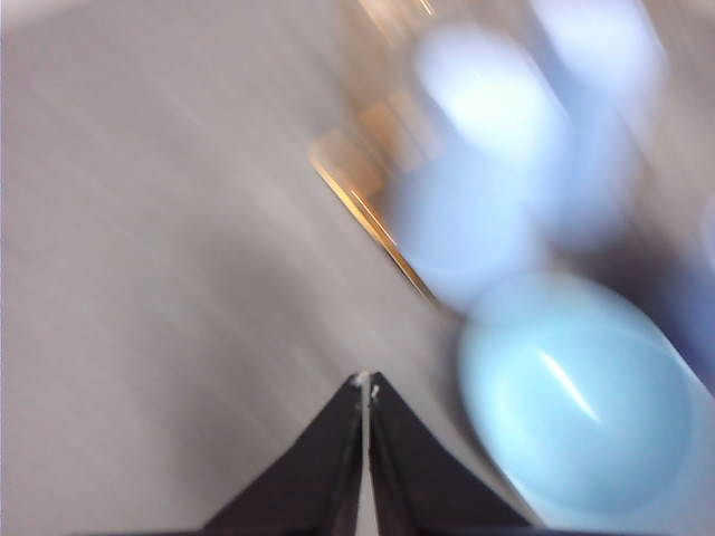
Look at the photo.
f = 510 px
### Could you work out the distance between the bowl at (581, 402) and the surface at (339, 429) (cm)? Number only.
25.7

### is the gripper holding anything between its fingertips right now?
No, there's nothing between the fingertips.

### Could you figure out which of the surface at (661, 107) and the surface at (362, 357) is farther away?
surface at (661, 107)

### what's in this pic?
A motion-blurred view of a grey-brown surface with a rounded light blue object, some paler blue shapes and a tan-orange item at the upper right, and dark gripper fingers at the bottom.

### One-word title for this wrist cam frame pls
Blur

